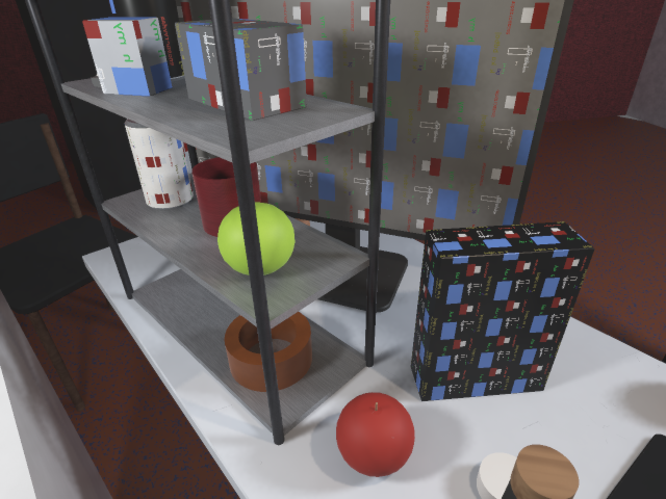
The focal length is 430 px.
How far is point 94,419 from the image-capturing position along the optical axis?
1442 millimetres

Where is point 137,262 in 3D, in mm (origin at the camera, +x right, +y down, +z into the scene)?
(-368, 24, 818)

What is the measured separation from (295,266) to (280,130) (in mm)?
171

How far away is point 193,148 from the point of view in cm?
70.5

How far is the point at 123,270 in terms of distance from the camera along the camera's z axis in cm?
69.5

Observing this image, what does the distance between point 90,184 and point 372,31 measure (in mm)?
439

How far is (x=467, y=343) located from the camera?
19.43 inches

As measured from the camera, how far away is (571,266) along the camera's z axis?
0.447 m

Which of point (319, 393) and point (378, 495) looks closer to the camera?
point (378, 495)

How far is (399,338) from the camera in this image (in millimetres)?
637

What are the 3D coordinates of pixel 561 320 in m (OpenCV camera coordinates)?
(0.256, 0.080, 0.487)

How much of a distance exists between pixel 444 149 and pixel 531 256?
0.218 m

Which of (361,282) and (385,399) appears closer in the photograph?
(385,399)

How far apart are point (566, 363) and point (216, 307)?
515mm

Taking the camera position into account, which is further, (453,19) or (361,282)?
(361,282)

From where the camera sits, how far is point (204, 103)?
440 mm

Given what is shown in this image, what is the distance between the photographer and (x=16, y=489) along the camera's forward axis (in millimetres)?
314
